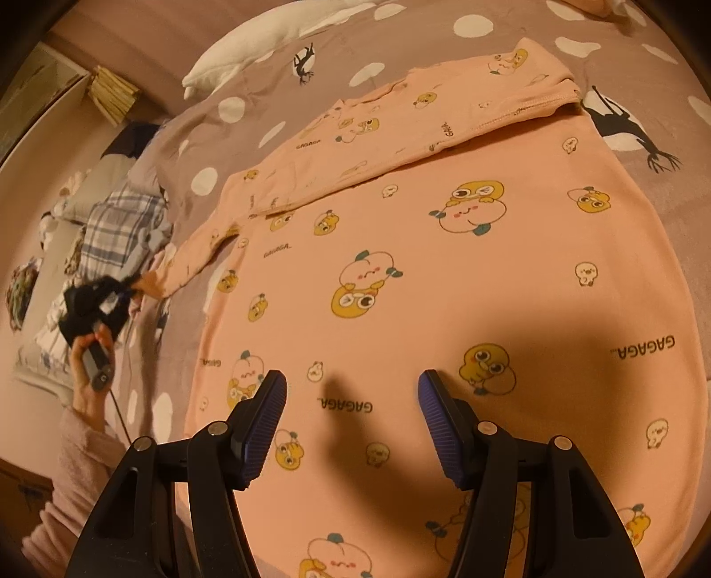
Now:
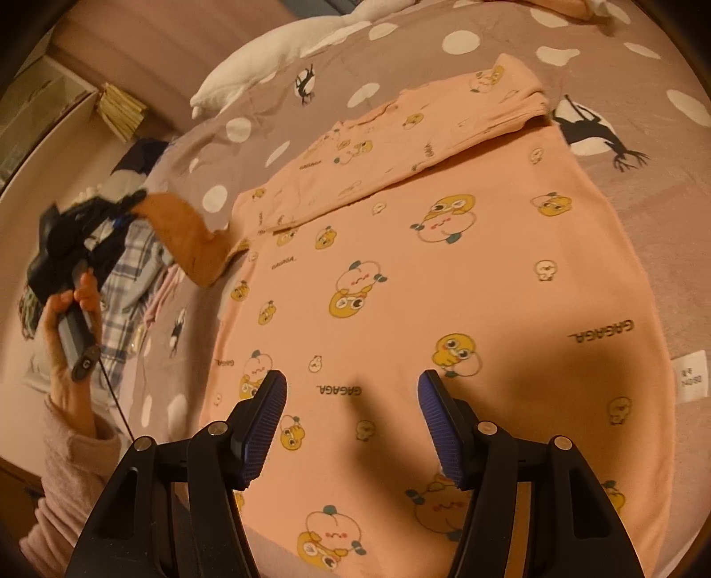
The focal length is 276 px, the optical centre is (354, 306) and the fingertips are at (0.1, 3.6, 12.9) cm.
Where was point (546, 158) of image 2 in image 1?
[580, 149]
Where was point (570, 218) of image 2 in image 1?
[611, 217]
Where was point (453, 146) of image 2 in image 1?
[477, 127]
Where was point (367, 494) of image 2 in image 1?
[378, 524]
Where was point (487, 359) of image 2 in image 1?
[520, 373]
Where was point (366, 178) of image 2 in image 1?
[373, 158]
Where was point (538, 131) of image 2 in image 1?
[569, 120]
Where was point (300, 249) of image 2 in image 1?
[296, 235]
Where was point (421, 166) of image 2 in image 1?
[440, 145]
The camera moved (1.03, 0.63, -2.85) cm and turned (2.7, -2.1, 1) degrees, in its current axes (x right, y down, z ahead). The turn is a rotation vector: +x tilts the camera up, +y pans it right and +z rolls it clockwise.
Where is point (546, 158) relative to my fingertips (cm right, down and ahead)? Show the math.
In image 1: (580, 149)
Lens distortion: too large to triangulate
Estimated depth: about 12.9 cm
Right of the camera: about 12.7 cm
Down from the camera: about -9.7 cm
From the fingertips = (right, down, depth) - fingertips = (12.7, -9.7, 12.9) - (0.1, 3.6, 12.9) = (12.6, -13.3, 0.0) cm
Between the fingers? no
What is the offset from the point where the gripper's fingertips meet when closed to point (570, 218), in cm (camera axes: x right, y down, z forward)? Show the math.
In image 1: (611, 217)
Lens distortion: too large to triangulate
Estimated depth: about 11.3 cm
Right of the camera: about 12.1 cm
Down from the camera: about -4.9 cm
From the fingertips = (right, down, depth) - fingertips = (12.1, -4.9, 11.3) - (0.1, 3.6, 12.9) = (12.0, -8.5, -1.6) cm
Between the fingers? no
